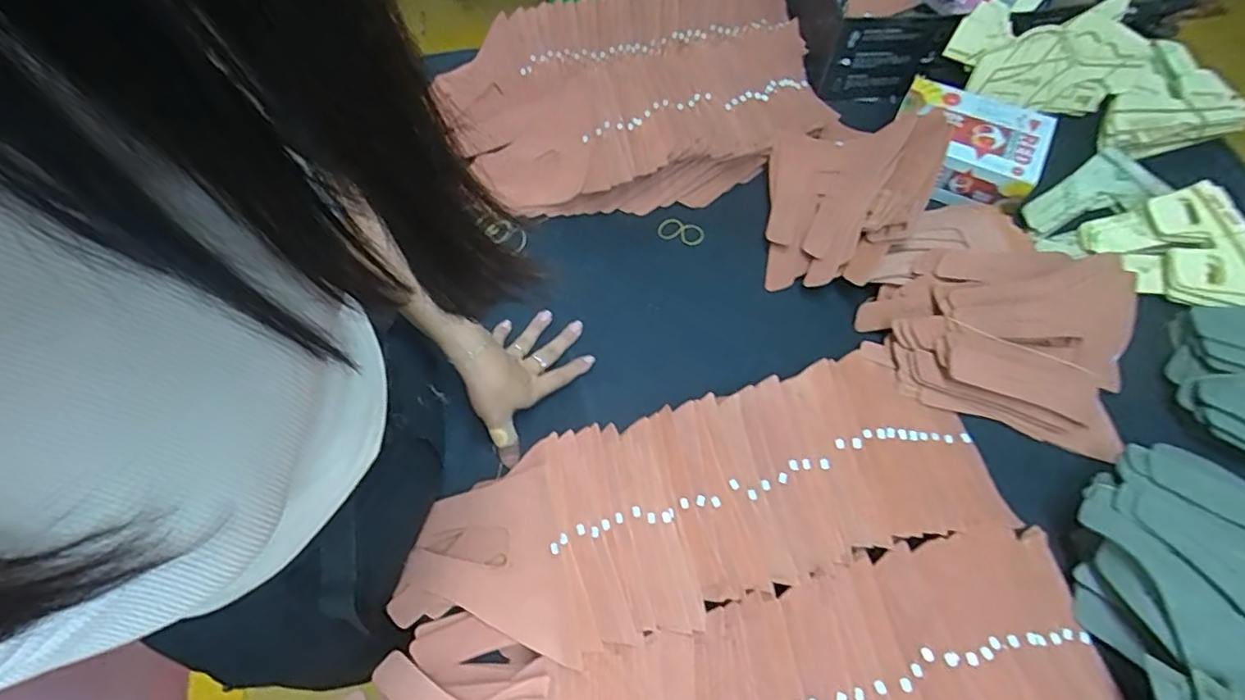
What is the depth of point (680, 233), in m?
0.68
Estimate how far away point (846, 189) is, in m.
0.61
